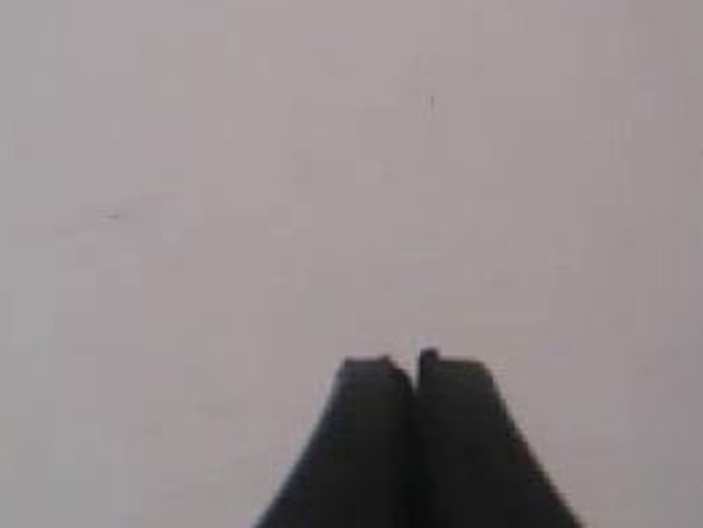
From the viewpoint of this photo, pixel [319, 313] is 30.0 cm away.
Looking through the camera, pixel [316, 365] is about 29.1 cm away.
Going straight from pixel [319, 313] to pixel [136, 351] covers 4.1 cm.
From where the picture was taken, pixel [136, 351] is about 29.9 cm away.
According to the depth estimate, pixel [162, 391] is 29.1 cm from the camera.
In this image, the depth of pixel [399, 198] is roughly 32.1 cm.
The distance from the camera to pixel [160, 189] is 33.4 cm.
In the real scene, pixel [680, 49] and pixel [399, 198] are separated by 8.9 cm, point to point.
